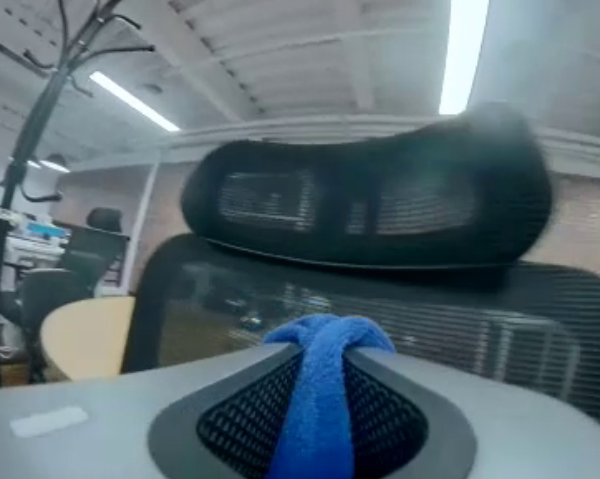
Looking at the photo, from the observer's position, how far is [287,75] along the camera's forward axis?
2.413 metres

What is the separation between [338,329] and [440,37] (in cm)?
245.0

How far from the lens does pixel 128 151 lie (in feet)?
14.774

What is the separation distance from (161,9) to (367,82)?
1954mm

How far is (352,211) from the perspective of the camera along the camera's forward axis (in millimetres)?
222

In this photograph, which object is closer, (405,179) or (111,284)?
(405,179)

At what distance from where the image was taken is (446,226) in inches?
6.54

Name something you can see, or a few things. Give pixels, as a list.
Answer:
- blue cloth (319, 408)

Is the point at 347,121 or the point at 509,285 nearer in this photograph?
the point at 509,285

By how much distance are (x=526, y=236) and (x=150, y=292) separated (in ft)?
1.353

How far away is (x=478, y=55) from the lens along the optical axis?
106.5 centimetres

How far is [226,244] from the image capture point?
0.293 m

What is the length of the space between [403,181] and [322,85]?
2820 millimetres

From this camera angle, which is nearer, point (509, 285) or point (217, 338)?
point (509, 285)

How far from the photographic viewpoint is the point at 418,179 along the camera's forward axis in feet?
0.615

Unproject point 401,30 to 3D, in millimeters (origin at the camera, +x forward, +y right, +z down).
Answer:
(1260, 663, -1390)

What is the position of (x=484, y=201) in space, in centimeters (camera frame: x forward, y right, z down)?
(14.6, 12.8, -2.5)

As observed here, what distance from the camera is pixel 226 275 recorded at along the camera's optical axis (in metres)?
0.284
